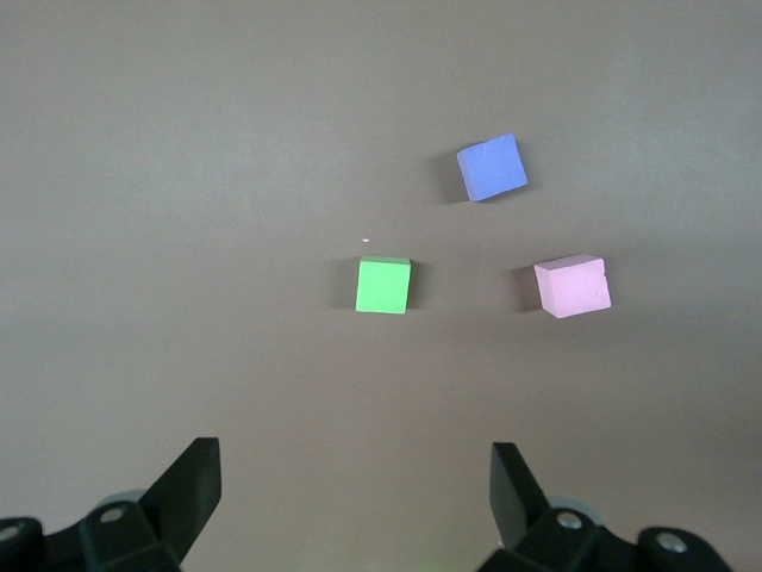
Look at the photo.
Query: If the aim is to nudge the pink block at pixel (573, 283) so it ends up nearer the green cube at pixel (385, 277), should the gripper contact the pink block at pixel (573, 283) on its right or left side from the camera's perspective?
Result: right
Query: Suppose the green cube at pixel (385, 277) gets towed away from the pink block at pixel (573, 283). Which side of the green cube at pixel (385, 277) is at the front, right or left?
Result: left
